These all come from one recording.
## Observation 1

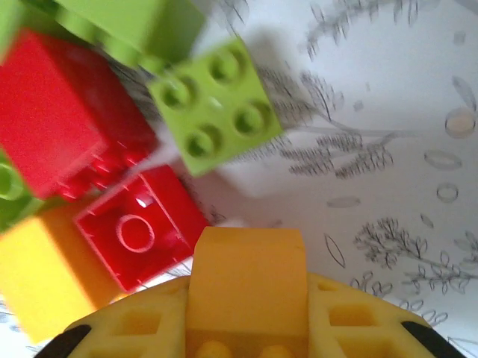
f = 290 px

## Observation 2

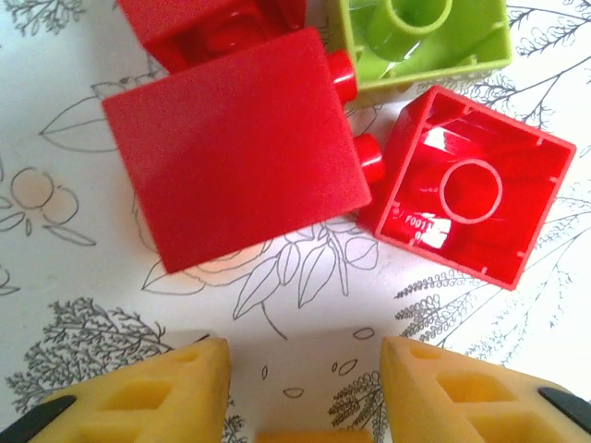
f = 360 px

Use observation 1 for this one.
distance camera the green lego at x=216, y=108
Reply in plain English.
8.5 centimetres.
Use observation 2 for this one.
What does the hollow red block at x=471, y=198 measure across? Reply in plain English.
3.4 centimetres
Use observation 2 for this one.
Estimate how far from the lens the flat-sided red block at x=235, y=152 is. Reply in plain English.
6.0 centimetres or so.
